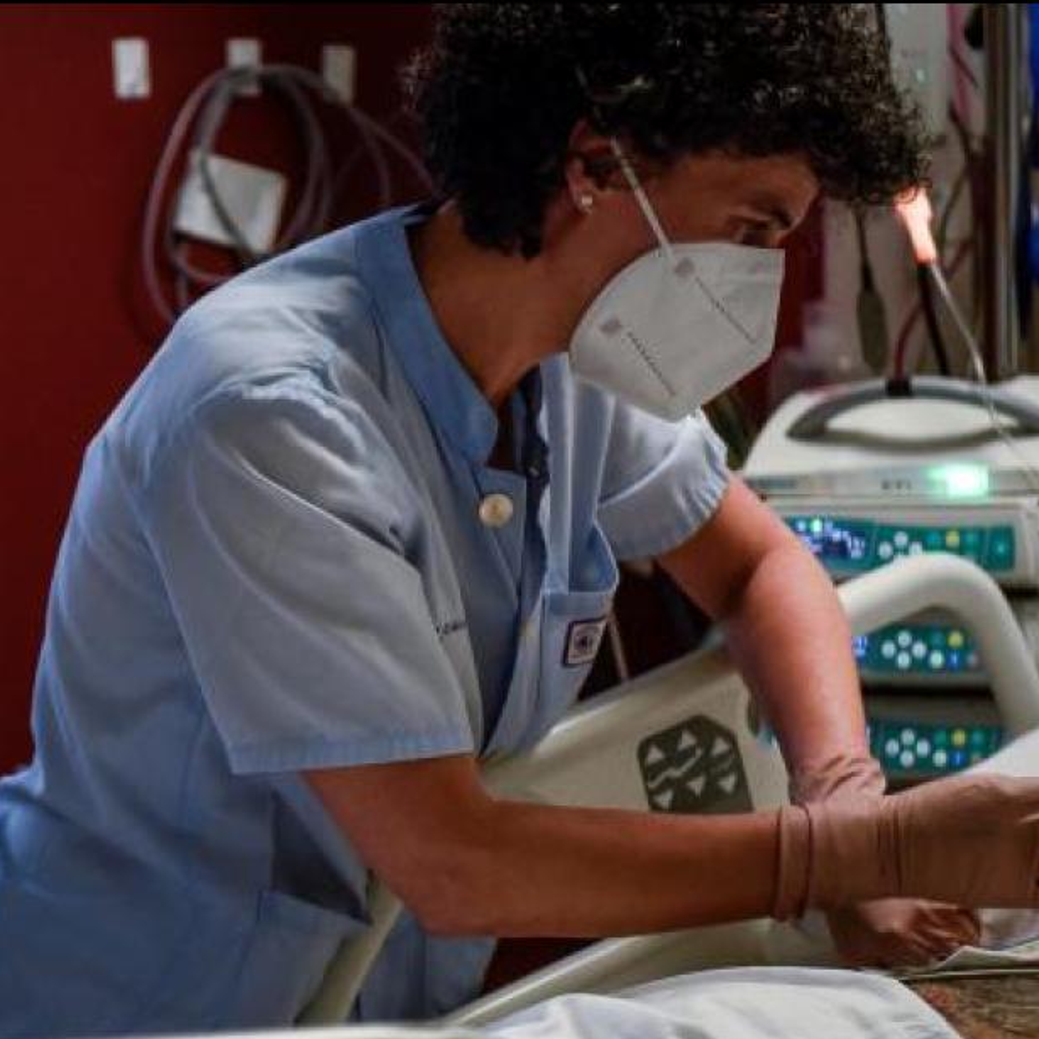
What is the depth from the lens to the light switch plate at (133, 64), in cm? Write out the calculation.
Edges: (129, 36), (132, 101)
Physical size across the view ~ 8.6 cm
Apparent size = sqrt((132 - 129)**2 + (101 - 36)**2) = 65 px
Focal length ~ 2900 px
Distance from the camera = focal length * physical size / apparent size = 2900 * 8.6 / 65 = 383.7 cm
